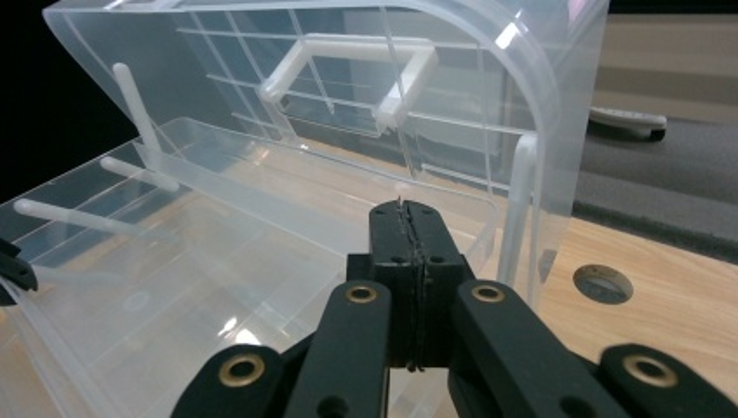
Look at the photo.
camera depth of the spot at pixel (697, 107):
106.4 centimetres.
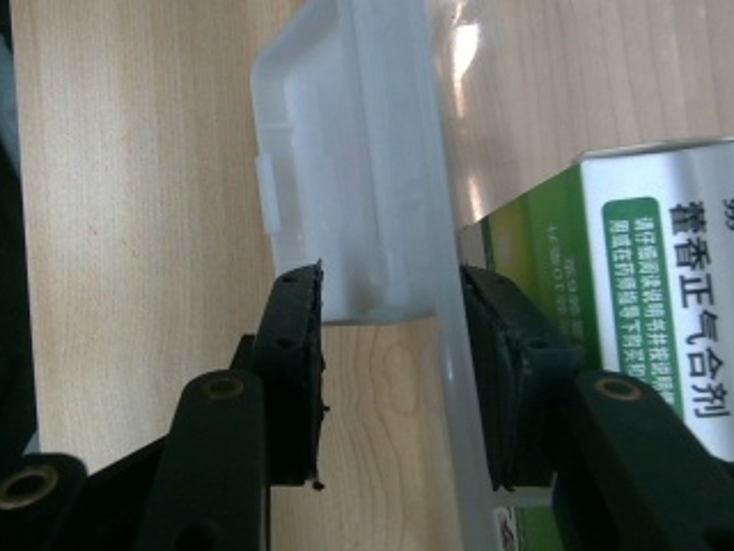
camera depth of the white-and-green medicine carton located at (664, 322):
8.1 centimetres.
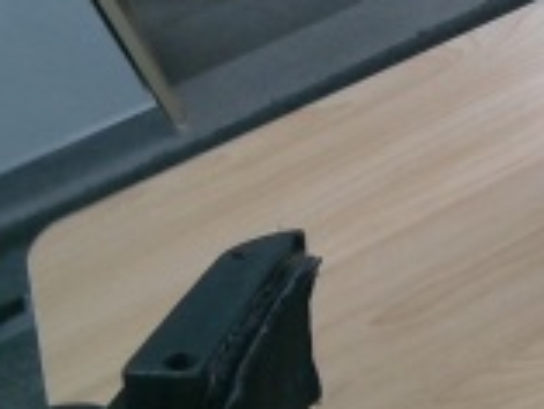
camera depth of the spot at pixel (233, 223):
45.3 centimetres.
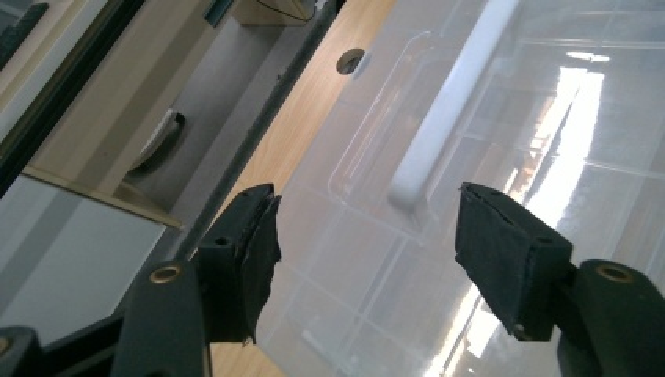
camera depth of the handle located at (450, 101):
14.1 centimetres.
